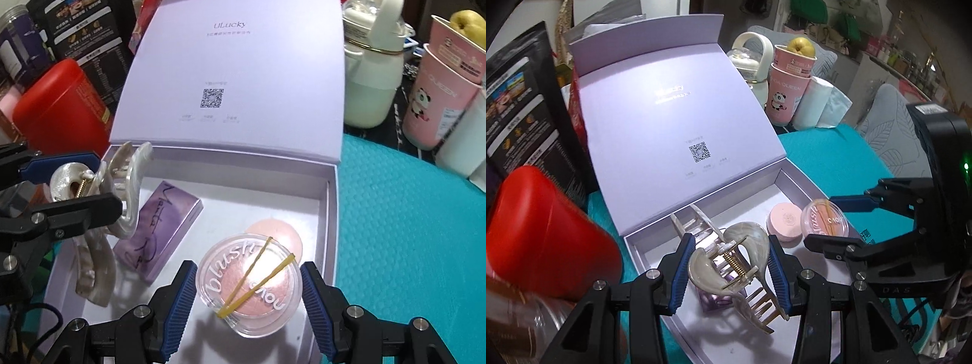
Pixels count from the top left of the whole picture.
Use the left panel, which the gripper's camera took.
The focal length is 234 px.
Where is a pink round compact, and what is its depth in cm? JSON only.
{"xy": [284, 235], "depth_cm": 18.3}
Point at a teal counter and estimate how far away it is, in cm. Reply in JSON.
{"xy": [424, 234], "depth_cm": 18.7}
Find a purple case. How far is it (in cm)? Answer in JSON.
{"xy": [163, 228], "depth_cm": 20.2}
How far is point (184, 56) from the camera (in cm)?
19.2
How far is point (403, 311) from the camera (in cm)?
16.0
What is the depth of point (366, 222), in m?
0.20
